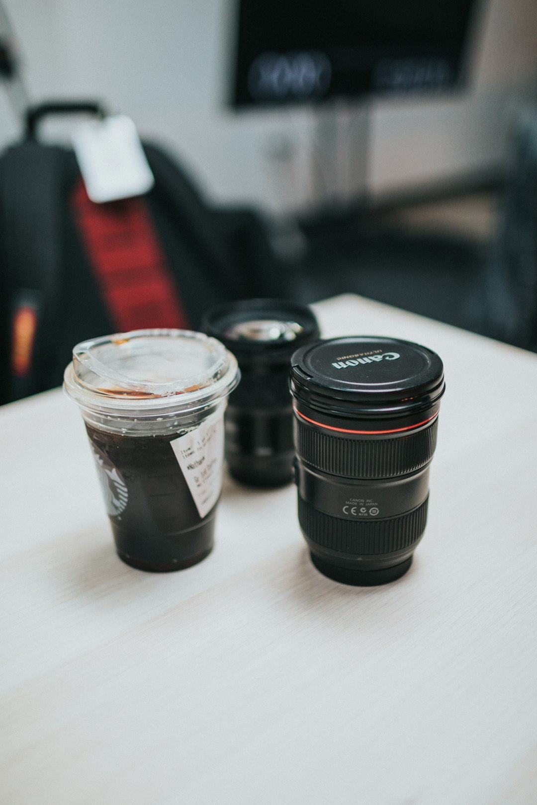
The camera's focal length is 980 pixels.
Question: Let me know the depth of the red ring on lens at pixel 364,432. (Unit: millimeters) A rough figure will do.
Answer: 547 mm

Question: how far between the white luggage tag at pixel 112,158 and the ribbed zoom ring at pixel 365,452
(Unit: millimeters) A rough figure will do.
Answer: 680 mm

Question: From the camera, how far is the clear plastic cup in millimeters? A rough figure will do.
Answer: 575 mm

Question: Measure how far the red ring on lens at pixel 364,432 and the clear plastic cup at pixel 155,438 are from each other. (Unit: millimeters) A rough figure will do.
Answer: 123 mm

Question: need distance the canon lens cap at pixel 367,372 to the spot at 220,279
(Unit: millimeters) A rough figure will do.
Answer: 670 mm

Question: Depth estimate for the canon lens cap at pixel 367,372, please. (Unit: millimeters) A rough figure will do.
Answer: 564 mm

